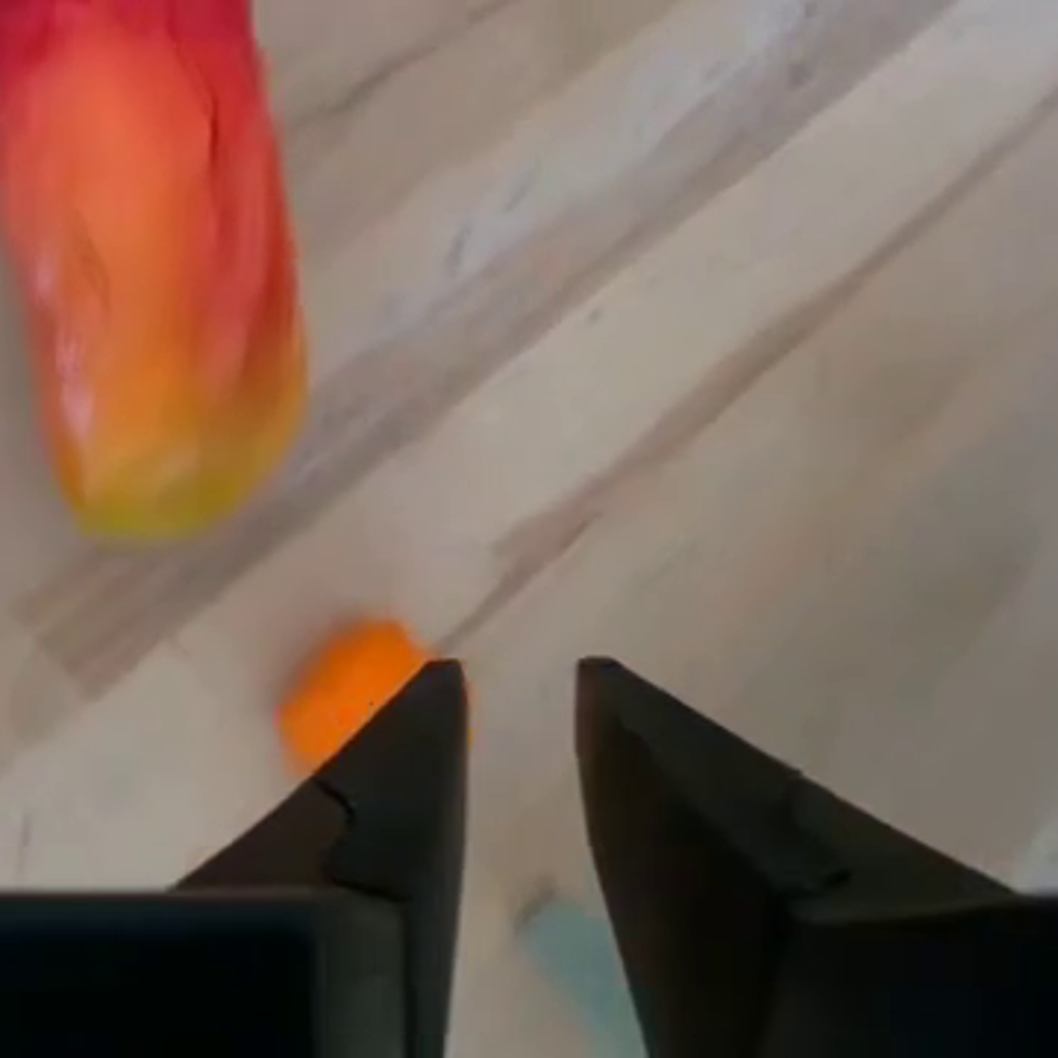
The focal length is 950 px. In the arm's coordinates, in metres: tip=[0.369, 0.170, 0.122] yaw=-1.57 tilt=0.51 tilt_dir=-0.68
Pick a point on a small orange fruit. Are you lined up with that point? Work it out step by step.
Small orange fruit: pixel (371, 659)
Spot straight below the gripper: (298, 624)
Offset right in the image ~ 0.014 m
Offset up in the image ~ -0.007 m
Image right, in the arm's axes = (cos(yaw), sin(yaw)) = (cos(-1.57), sin(-1.57)) = (0.001, -1.000)
Image up, in the arm's axes = (-sin(yaw), cos(yaw)) = (1.000, 0.001)
Move = offset right * image right + offset up * image up = 0.014 * (0.001, -1.000) + (-0.007) * (1.000, 0.001) = (-0.007, -0.014) m
Goal = tip + move = (0.369, 0.170) + (-0.007, -0.014) = (0.362, 0.156) m
Distance to move = sqrt((-0.007)**2 + (-0.014)**2) = 0.016 m
Lined up (within 0.02 m)? 0.016 < 0.02, so yes
